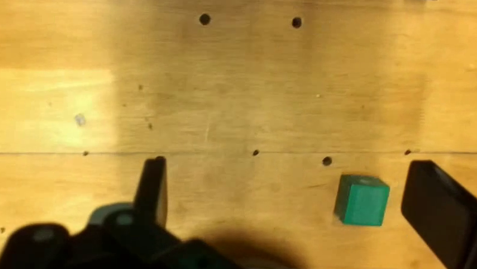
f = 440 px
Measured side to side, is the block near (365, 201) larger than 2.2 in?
no

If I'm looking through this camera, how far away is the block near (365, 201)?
~40.2 cm

